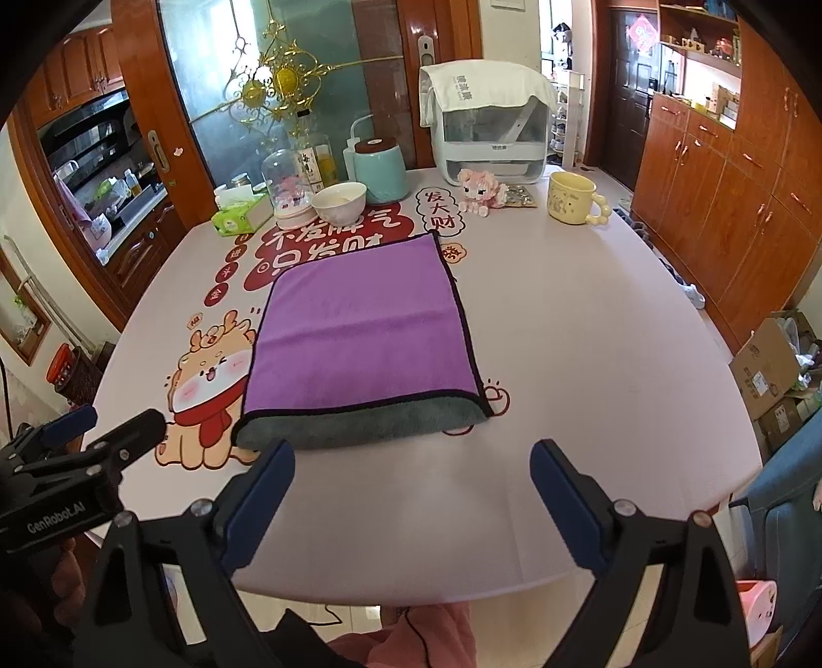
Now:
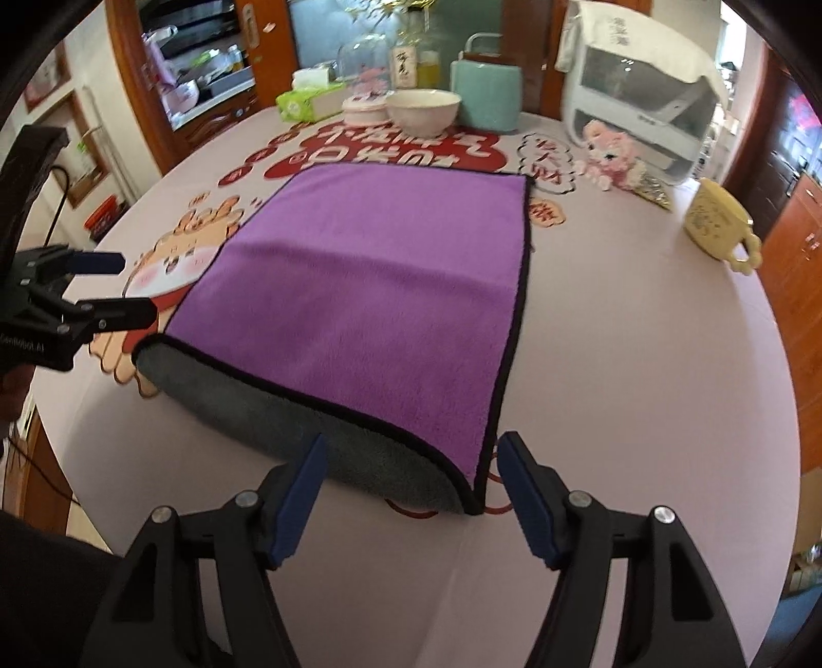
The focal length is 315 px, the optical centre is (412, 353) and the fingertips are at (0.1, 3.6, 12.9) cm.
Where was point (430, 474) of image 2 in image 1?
[460, 403]
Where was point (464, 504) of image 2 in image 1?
[483, 410]
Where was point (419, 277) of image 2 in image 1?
[404, 320]
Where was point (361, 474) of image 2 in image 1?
[426, 422]
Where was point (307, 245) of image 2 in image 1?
[325, 326]
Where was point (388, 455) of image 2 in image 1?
[435, 405]
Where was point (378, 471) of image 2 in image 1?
[435, 416]
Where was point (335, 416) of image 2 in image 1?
[400, 400]
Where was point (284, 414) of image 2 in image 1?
[369, 418]
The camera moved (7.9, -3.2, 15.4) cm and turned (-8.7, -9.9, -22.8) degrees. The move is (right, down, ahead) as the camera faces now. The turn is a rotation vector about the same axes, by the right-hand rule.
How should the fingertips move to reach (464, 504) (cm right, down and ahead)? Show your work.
In image 1: (483, 410)
Lens distortion: too large to triangulate
Depth by eye ≈ 14.3 cm
Right of the camera ≈ 2.6 cm
Down from the camera ≈ 7.6 cm
From the fingertips = (right, down, depth) − fingertips = (2.6, 7.6, 14.3) − (0.1, 3.6, 12.9) = (2.5, 4.0, 1.4) cm
Would closing now pinch that exact spot? no
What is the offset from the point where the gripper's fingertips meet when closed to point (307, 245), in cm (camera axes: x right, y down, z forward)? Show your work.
In image 1: (325, 326)
Lens distortion: small
With the camera's turn undone = (325, 326) rotated by (8.7, 9.9, 22.8) degrees = (405, 258)
Parallax in x = 405 − 307 = 98 px
Pixels from centre = 405 − 412 = -7 px
Depth = (focal length × move right − pixels from centre × move ahead) ÷ parallax = (315 × 7.9 − (-7) × 15.4) ÷ 98 = (2488.5 − (-107.8)) ÷ 98 = 2596.3 ÷ 98 = 26.5 cm
Right of the camera ≈ -9.6 cm
Down from the camera ≈ -9.8 cm
From the fingertips = (right, down, depth) − fingertips = (-9.6, -9.8, 26.5) − (0.1, 3.6, 12.9) = (-9.7, -13.4, 13.6) cm
Would closing now pinch that exact spot? no
